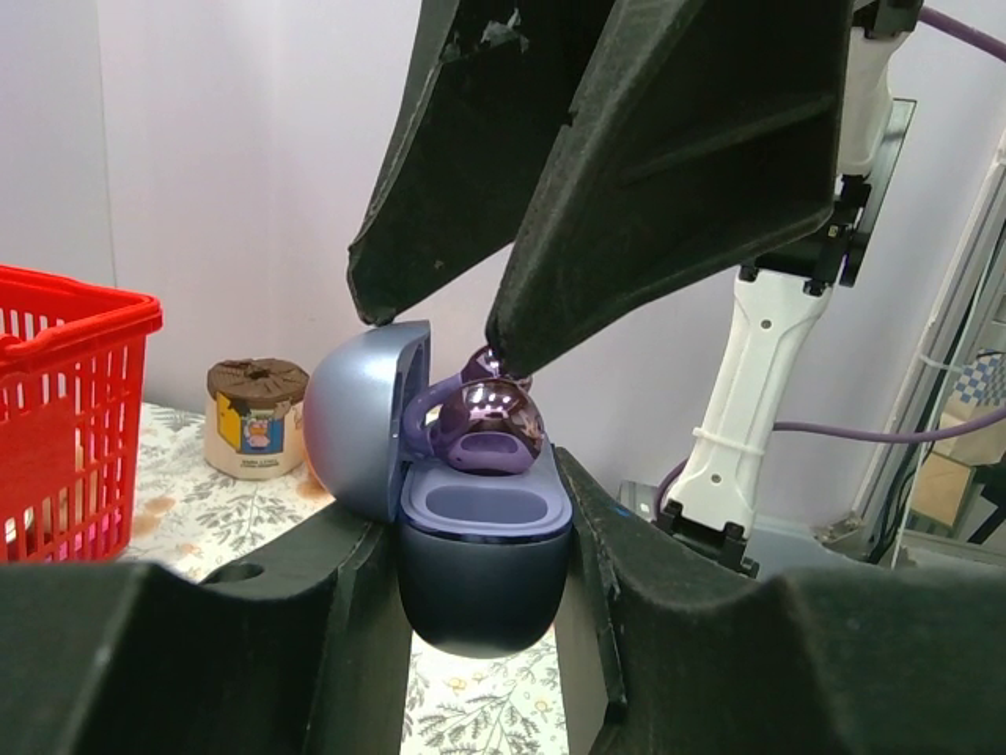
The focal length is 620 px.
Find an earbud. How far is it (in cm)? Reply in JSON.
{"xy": [488, 431], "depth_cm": 10.3}
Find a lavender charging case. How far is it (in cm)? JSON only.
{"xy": [483, 541], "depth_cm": 8.4}
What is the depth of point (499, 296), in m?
0.099
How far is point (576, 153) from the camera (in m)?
0.096
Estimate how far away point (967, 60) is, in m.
0.595
